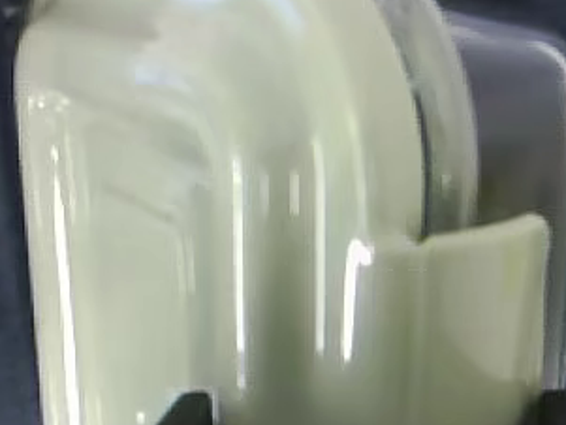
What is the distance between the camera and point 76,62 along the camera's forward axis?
0.431 feet

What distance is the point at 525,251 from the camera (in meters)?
0.096

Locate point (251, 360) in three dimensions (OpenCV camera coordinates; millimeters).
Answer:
(-4, 16, 102)

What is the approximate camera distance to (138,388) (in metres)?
0.134

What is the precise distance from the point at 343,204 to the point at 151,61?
0.034m

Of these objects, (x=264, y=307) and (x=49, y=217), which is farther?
(x=49, y=217)

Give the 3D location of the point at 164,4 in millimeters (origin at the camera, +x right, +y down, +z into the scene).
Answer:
(-14, -25, 114)

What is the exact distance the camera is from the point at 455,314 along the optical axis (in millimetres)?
93

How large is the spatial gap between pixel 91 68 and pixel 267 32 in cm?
3.8

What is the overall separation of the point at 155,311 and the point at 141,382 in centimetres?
1.3

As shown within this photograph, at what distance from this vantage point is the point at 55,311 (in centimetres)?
15.3

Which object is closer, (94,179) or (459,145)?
(459,145)

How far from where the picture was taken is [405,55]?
95mm

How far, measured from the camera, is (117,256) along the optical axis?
0.437 ft

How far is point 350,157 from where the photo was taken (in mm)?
91

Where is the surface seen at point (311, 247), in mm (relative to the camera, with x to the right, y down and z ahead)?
(3, 4, 95)

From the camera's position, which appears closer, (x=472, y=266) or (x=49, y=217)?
(x=472, y=266)

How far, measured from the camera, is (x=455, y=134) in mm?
96

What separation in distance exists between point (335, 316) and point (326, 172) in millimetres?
15

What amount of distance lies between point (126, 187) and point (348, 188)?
45 mm
